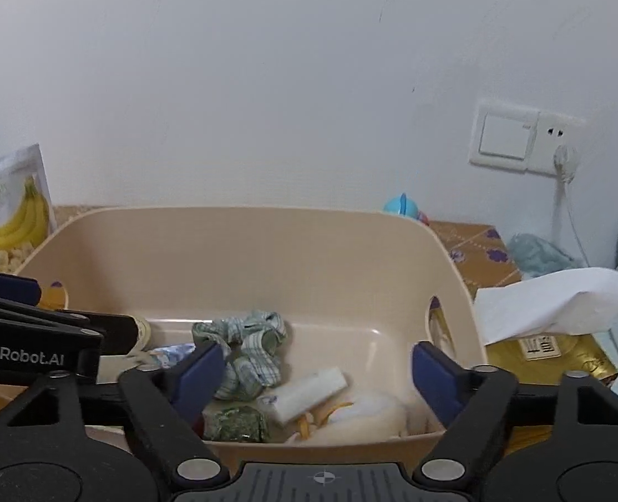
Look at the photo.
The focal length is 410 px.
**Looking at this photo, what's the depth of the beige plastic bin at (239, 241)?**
around 33.5 cm

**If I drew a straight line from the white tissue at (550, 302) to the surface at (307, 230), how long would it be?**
around 19.1 cm

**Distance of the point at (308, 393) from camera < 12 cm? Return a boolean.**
false

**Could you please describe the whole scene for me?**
A large plastic basket holding a handful of small items sits in front of a plain, pale wall, with the dark parts of a gripper in the foreground. A packet stands to the left, while a white sheet and a shiny gold package lie to the right. A switch and a socket with a cord plugged in are mounted on the wall.

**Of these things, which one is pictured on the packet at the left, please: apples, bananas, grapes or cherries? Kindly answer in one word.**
Bananas

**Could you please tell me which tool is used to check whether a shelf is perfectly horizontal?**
A spirit level

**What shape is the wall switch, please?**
Roughly square

